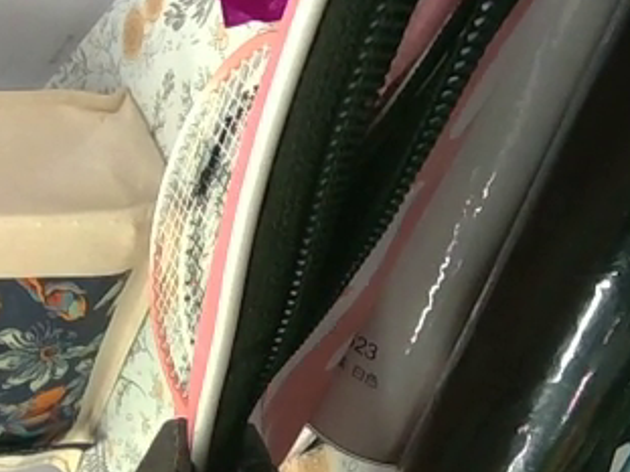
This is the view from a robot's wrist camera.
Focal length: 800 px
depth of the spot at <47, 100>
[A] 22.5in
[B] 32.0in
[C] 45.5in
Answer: [A] 22.5in
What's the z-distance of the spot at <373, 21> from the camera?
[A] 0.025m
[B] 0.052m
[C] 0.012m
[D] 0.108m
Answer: [D] 0.108m
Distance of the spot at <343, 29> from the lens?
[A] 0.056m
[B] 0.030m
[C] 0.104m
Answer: [C] 0.104m
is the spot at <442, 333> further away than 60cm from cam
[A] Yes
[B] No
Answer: [B] No
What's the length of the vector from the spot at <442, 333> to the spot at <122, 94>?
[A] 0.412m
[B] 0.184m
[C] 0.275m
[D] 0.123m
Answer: [A] 0.412m
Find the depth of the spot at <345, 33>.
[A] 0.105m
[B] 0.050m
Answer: [A] 0.105m
